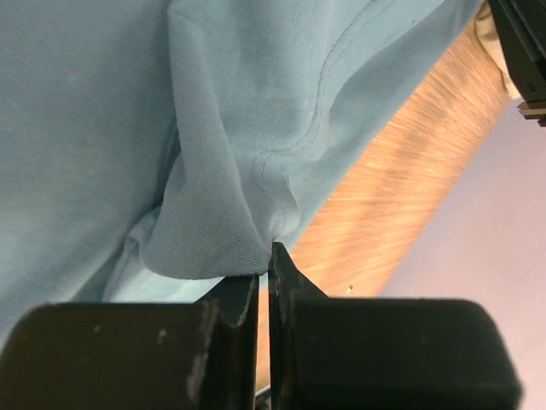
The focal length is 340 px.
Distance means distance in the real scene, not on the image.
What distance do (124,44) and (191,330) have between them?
0.104 meters

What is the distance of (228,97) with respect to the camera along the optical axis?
14.6 centimetres

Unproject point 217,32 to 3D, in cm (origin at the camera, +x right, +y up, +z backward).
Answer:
(-2.2, 6.6, -12.6)

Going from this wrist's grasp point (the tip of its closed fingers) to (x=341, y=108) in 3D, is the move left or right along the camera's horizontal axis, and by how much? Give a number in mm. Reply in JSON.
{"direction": "right", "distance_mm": 45}

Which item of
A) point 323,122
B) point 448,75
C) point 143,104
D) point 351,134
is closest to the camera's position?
point 143,104

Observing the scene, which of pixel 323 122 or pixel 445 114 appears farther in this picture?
pixel 445 114

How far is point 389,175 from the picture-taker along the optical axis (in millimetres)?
322

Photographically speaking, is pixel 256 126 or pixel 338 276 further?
pixel 338 276

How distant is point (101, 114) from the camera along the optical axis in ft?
0.361

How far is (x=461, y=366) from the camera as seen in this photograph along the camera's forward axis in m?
0.030

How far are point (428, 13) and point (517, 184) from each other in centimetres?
39.4

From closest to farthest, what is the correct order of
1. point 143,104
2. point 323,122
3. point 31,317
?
point 31,317
point 143,104
point 323,122

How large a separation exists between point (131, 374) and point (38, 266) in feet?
0.395

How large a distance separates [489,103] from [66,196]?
45.5 cm

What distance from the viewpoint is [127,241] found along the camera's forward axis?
14.2cm

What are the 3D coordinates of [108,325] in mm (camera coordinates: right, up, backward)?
(-16, -12, -32)

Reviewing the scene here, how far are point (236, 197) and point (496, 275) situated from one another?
0.523 metres

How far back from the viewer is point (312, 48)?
0.150m

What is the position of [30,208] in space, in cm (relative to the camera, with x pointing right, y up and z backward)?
(-8.3, -0.1, -11.3)

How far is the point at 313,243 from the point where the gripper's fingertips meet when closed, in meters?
0.149

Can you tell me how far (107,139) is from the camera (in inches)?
4.55

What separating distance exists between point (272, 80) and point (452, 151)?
34.0cm

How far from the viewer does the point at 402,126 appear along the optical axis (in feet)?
0.922

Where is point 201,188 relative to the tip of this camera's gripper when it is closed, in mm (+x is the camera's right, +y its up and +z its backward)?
(-23, 25, 25)

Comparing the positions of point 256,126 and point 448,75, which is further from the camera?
point 448,75

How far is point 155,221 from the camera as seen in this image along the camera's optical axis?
13.9cm

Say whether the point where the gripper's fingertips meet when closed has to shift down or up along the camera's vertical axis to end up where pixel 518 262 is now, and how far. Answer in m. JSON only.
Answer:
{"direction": "down", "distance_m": 0.063}
